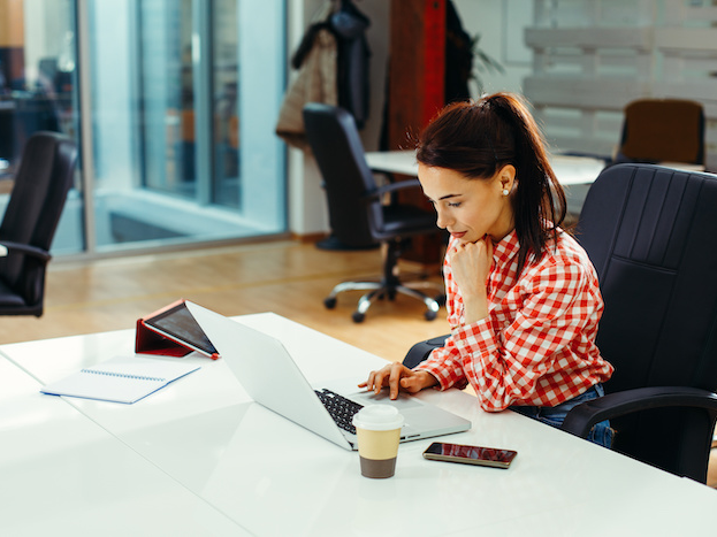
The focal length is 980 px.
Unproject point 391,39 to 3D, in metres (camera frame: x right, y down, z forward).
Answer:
(0.20, -1.41, 6.03)

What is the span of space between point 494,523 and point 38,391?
933 millimetres

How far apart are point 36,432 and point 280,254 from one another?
4790 mm

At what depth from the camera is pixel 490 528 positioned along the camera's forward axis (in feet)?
4.09

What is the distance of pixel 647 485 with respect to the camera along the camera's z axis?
4.55 feet

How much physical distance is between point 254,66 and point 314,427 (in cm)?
527

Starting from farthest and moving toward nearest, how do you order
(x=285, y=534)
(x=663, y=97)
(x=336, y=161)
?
(x=663, y=97) > (x=336, y=161) > (x=285, y=534)

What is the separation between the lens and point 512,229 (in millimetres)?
1853

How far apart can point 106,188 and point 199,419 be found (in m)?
4.67

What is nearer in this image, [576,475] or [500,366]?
[576,475]

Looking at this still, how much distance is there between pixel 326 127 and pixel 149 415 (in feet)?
10.3

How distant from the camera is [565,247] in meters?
1.81

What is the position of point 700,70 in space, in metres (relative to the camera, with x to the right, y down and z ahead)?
(1.94, -1.12, 5.57)

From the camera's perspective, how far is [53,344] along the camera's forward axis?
2.09 metres

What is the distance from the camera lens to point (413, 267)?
20.0 ft

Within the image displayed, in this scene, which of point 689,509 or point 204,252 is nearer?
point 689,509

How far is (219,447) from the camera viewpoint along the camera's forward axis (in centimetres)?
153

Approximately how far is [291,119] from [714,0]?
263 centimetres

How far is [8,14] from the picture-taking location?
5.57 meters

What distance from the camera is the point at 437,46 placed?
19.2ft

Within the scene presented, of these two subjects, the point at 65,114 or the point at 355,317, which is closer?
the point at 355,317

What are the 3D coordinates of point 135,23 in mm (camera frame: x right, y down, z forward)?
(-1364, -1497, 6006)

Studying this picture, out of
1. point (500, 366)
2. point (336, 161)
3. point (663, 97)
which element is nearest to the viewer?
point (500, 366)
